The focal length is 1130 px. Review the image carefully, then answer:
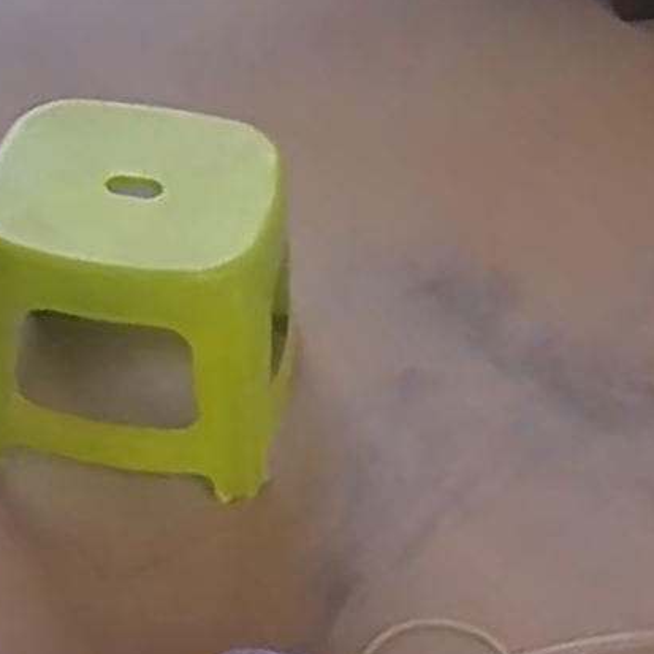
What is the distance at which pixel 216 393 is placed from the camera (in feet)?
3.950

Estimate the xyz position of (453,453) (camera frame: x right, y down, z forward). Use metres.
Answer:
(0.157, 0.157, 1.405)

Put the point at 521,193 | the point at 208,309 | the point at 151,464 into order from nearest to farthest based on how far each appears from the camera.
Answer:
the point at 208,309
the point at 151,464
the point at 521,193

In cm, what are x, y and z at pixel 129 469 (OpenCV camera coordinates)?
(-22.3, 16.0, 125.4)

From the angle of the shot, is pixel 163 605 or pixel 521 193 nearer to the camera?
pixel 163 605

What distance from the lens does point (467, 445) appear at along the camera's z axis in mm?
1415

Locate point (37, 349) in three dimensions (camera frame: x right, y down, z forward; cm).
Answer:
(-30.5, 2.3, 117.4)

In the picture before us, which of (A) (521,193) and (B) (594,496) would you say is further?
(A) (521,193)

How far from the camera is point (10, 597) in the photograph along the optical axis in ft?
3.900

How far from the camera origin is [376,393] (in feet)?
4.807

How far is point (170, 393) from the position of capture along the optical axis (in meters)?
1.199

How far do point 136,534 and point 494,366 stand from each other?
0.570 metres

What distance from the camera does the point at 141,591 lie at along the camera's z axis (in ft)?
3.822

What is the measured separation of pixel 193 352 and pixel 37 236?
0.695ft

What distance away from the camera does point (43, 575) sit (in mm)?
1203

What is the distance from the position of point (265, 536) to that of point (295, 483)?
0.287 ft

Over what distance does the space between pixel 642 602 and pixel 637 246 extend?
657mm

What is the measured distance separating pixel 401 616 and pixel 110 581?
31.4 centimetres

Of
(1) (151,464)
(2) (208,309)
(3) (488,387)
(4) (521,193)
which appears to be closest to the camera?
(2) (208,309)

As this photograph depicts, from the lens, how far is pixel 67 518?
1248 millimetres

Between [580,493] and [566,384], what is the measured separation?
266mm

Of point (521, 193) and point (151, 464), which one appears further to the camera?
point (521, 193)

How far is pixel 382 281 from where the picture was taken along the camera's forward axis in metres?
1.700
